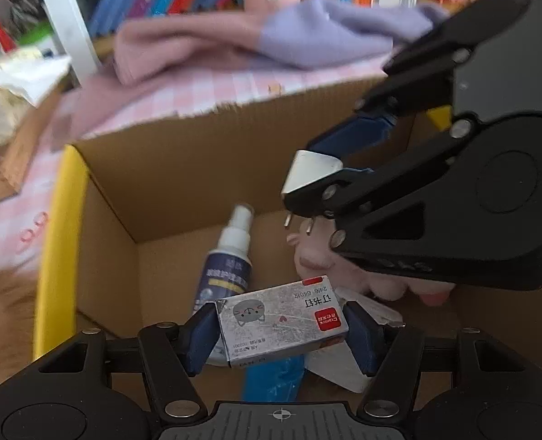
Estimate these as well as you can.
Please compute the straight-line distance between the staple box at pixel x=282, y=323 and the spot at pixel x=452, y=31. (Unit: cm) Digits only.
=> 14.4
Which lies at a shorter distance from the camera: the staple box at pixel x=282, y=323 or the spray bottle at pixel x=228, y=259?
=> staple box
Is the cardboard box at pixel x=173, y=168 more distant from the camera than 9 cm?
=> yes
In this photo, does the spot at pixel x=385, y=208 lie less than 4.6 cm from the point the shot was taken from?
=> no
